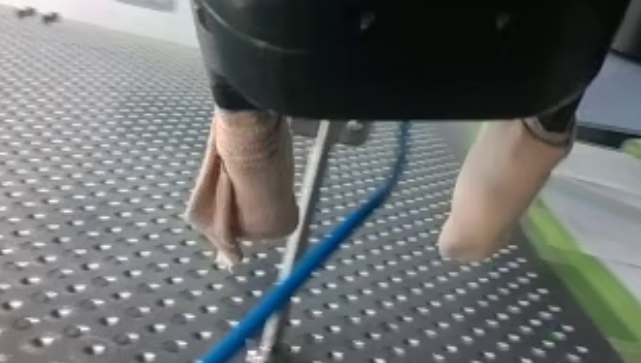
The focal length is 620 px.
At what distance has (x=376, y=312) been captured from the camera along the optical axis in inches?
12.81

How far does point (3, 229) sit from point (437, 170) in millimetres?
377

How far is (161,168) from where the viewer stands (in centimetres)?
43.9

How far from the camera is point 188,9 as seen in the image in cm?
126.2

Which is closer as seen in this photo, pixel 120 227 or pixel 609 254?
pixel 120 227

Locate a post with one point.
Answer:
[308, 192]

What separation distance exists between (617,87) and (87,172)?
982mm

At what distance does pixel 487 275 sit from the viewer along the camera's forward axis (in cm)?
39.5

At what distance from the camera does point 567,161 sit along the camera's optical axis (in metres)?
0.75

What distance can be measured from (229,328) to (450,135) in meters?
0.49

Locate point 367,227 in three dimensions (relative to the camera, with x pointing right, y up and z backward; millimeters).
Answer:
(32, -31, -421)

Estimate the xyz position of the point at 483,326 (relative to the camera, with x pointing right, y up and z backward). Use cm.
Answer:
(8.8, -7.9, -33.6)

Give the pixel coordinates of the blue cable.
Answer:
[312, 262]

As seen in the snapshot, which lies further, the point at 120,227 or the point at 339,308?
the point at 120,227

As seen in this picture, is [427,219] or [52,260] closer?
[52,260]

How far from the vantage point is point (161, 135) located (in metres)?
0.50

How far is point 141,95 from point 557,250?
0.39 meters

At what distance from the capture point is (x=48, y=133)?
17.81 inches

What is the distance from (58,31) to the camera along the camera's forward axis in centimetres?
75.1
